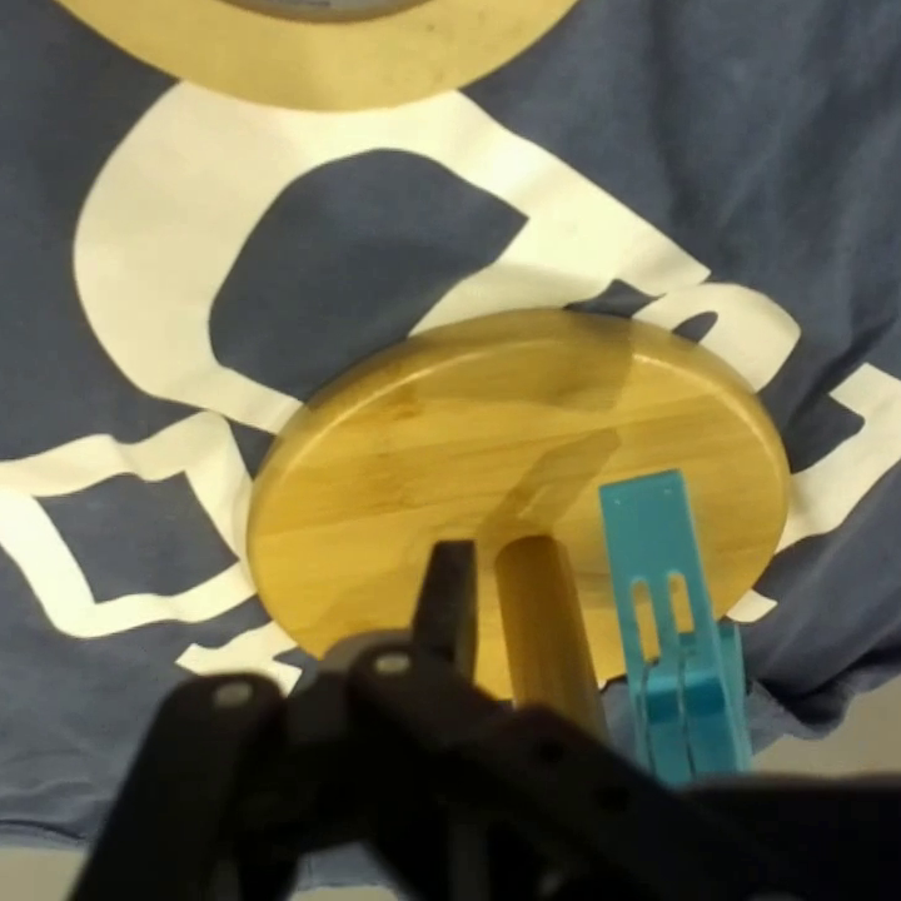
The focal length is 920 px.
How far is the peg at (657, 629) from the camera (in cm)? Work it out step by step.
True span: about 2.4 cm
Edge pixels: (620, 635), (719, 621)
Apparent span = sqrt((719 - 620)^2 + (635 - 621)^2) = 100 px
Depth = focal length * true span / apparent span = 920 * 2.4 / 100 = 22.1 cm
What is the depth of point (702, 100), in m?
0.197
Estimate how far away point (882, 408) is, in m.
0.267
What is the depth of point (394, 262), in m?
0.214
